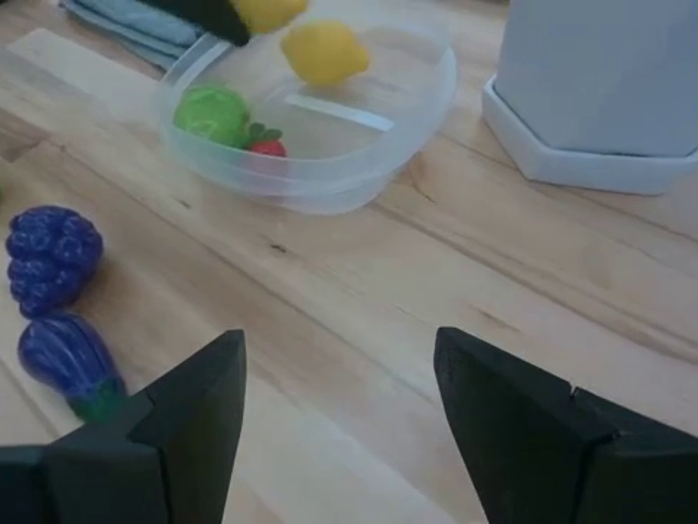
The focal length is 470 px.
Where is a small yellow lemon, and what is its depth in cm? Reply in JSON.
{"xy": [326, 53], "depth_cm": 32.0}
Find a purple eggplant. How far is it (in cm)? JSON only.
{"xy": [64, 355], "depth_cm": 22.2}
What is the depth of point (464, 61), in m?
0.349
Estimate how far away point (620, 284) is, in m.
0.229
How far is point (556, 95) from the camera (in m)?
0.236
